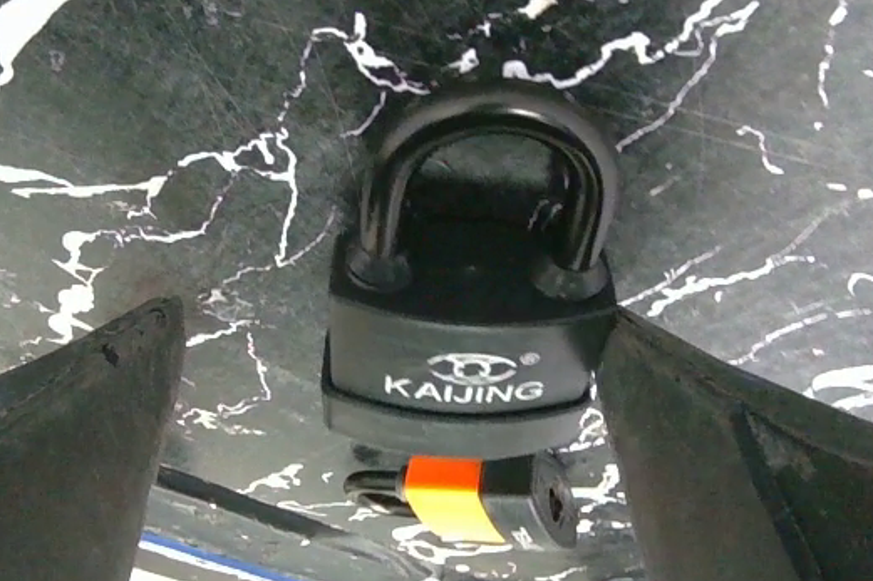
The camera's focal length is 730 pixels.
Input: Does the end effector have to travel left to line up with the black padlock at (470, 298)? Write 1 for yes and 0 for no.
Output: 0
